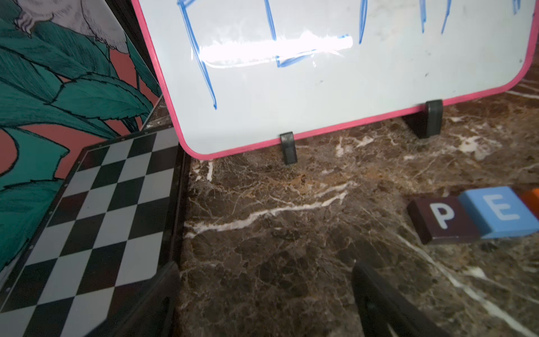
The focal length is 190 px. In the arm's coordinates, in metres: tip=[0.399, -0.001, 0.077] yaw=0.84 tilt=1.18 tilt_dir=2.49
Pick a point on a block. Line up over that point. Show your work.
Block: pixel (442, 221)
Going straight down, the gripper lands at: (280, 291)
Gap right in the picture ~ 0.121 m
Gap up in the picture ~ 0.034 m
Picture right, in the arm's axes = (cos(yaw), sin(yaw)) = (cos(0.84), sin(0.84)) = (0.667, 0.745)
Picture up, in the arm's axes = (-sin(yaw), cos(yaw)) = (-0.745, 0.667)
Move = gap right * picture right + gap up * picture up = 0.121 * (0.667, 0.745) + 0.034 * (-0.745, 0.667) = (0.055, 0.113) m
Target = tip + move = (0.399, -0.001) + (0.055, 0.113) = (0.454, 0.112) m
Distance to move = sqrt(0.055**2 + 0.113**2) = 0.126 m
Lined up already (within 0.02 m)? 0.126 >= 0.02, so no
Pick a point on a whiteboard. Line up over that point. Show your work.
Whiteboard: pixel (266, 68)
Going straight down, the gripper lands at: (280, 291)
Gap right in the picture ~ 0.007 m, after correcting for the viewing angle (in raw pixels, the point is left of the landing spot)
Gap up in the picture ~ 0.157 m
Picture right, in the arm's axes = (cos(yaw), sin(yaw)) = (cos(0.84), sin(0.84)) = (0.667, 0.745)
Picture up, in the arm's axes = (-sin(yaw), cos(yaw)) = (-0.745, 0.667)
Move = gap right * picture right + gap up * picture up = 0.007 * (0.667, 0.745) + 0.157 * (-0.745, 0.667) = (-0.112, 0.110) m
Target = tip + move = (0.399, -0.001) + (-0.112, 0.110) = (0.287, 0.109) m
Distance to move = sqrt((-0.112)**2 + 0.110**2) = 0.157 m
Lined up already (within 0.02 m)? 0.157 >= 0.02, so no
